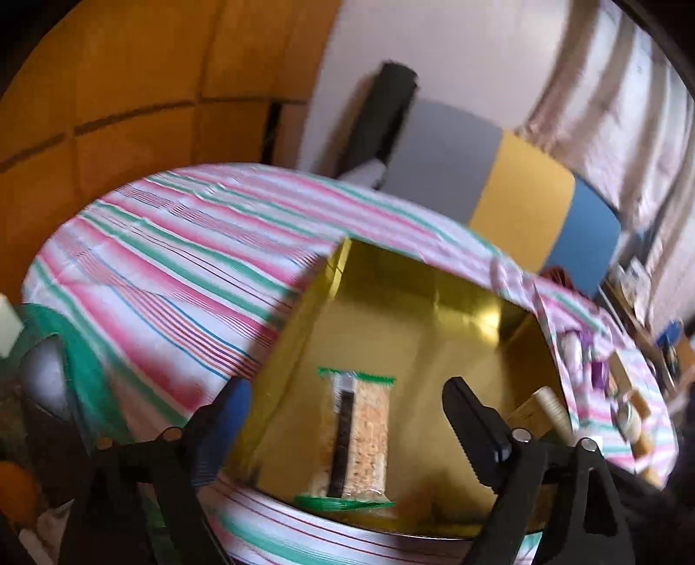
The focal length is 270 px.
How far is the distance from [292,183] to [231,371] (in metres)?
0.43

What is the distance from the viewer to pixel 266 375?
16.7 cm

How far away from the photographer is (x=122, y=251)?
253 millimetres

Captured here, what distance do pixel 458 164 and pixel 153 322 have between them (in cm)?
102.3

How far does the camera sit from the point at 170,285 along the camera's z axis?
0.787 feet

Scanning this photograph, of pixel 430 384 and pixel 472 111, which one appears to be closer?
pixel 430 384

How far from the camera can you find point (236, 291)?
0.858 ft

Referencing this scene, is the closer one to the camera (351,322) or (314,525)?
(314,525)

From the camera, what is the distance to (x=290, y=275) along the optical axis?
0.30 m

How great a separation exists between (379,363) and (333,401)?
81 mm

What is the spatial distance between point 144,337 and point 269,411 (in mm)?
134

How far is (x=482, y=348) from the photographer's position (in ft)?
0.96

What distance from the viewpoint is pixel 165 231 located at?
11.92 inches

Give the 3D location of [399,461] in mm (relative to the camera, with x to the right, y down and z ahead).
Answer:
(41, 121, 177)

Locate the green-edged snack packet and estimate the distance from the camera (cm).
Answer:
(356, 435), 16.0 cm

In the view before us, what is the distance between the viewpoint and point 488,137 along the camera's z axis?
2.495 ft

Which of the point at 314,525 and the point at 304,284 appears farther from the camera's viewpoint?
the point at 304,284

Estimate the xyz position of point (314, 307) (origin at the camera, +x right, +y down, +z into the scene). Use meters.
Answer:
(-0.031, 0.003, 0.264)
